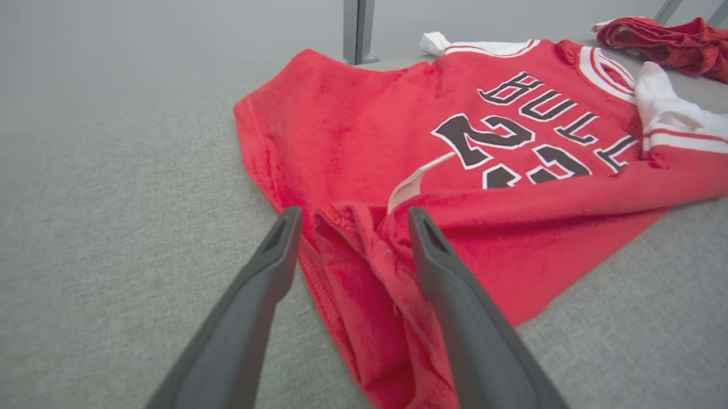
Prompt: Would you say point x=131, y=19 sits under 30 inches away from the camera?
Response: yes

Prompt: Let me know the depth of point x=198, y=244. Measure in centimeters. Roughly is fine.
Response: around 15 centimeters

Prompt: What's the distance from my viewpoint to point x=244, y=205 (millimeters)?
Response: around 163 millimeters

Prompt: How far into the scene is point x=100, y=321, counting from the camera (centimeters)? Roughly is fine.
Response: around 12 centimeters

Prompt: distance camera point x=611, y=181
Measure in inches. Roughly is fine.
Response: around 6 inches

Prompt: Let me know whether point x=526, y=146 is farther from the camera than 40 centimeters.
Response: no

